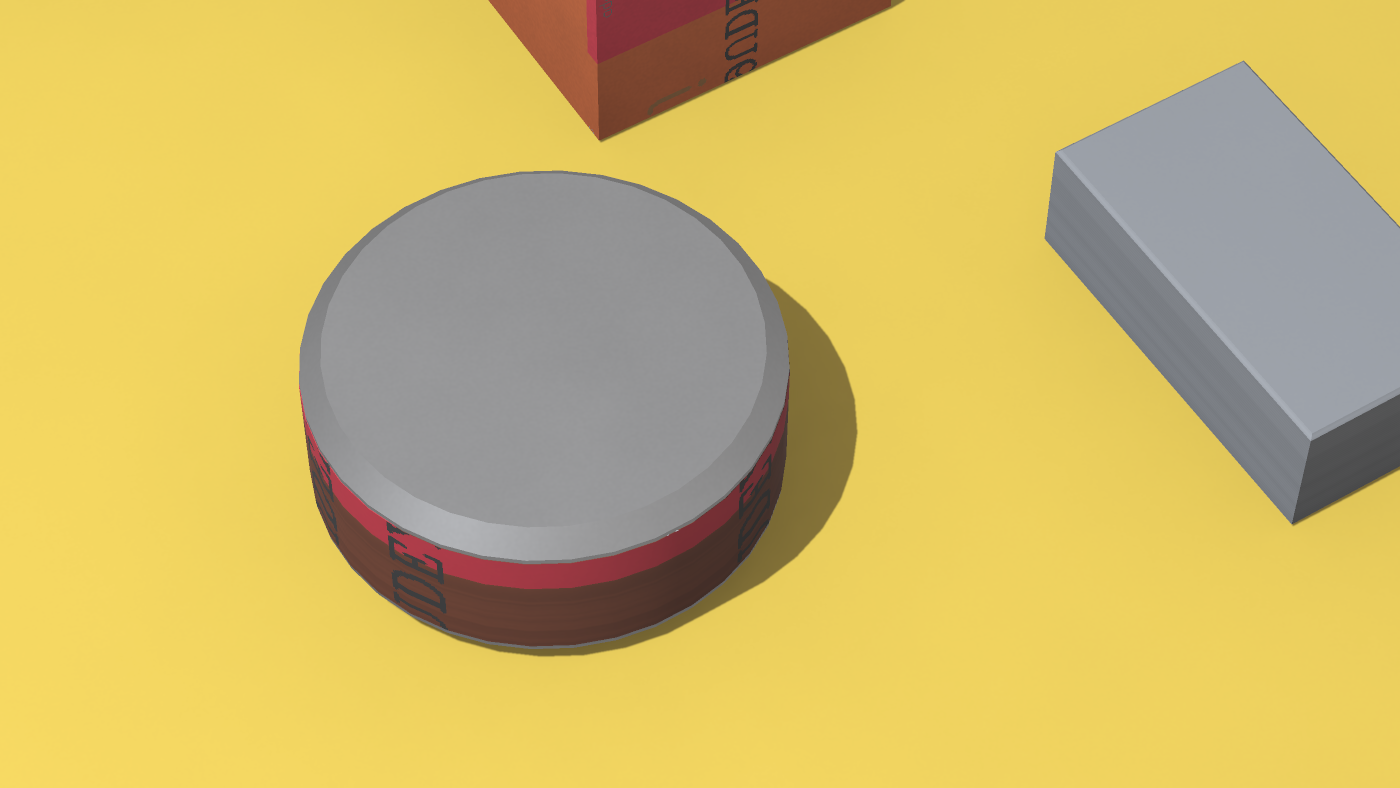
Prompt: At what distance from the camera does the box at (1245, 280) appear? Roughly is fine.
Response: I'd say 677 millimeters.

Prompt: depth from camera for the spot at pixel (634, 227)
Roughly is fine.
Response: Close to 673 millimeters.

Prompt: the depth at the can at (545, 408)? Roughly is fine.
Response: Looks like 649 millimeters.

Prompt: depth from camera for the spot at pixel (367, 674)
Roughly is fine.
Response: That's 658 millimeters.

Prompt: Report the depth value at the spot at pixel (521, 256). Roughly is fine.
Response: 668 millimeters, roughly.

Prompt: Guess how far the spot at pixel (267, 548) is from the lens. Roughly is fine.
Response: About 673 millimeters.

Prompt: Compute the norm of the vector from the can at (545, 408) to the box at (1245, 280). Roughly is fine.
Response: Roughly 128 millimeters.

